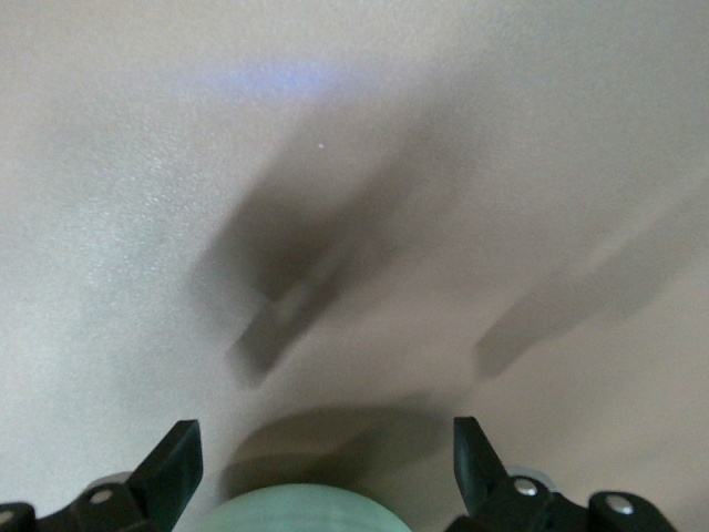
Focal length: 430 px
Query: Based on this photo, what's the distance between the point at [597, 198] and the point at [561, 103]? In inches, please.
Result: Going straight from the point at [597, 198] to the point at [561, 103] covers 1.3 in.
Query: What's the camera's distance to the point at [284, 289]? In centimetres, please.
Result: The camera is separated from the point at [284, 289] by 14.8 cm.
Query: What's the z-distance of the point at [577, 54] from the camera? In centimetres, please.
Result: The distance between the lens and the point at [577, 54] is 11.4 cm.
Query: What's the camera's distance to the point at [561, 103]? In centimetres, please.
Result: The camera is separated from the point at [561, 103] by 12.0 cm.
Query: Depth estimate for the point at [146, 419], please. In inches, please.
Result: The point at [146, 419] sits 6.9 in from the camera.
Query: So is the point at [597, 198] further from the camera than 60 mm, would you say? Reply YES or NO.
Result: YES
